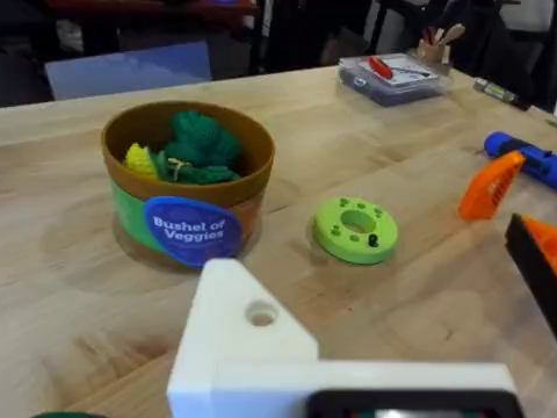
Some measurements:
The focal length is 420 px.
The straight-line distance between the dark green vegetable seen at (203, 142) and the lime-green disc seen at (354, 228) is 7.1 inches.
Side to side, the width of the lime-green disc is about 3.5 inches.
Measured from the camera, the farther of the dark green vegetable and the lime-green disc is the lime-green disc.
